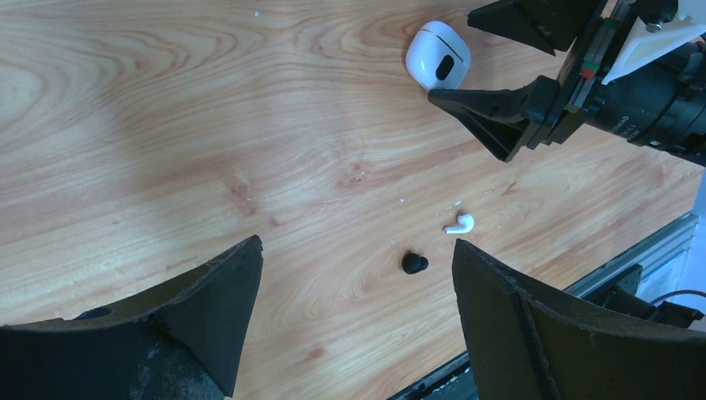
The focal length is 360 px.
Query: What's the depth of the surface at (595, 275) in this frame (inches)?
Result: 22.5 in
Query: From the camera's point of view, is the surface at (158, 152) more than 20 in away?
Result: nope
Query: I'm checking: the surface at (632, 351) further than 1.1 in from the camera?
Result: yep
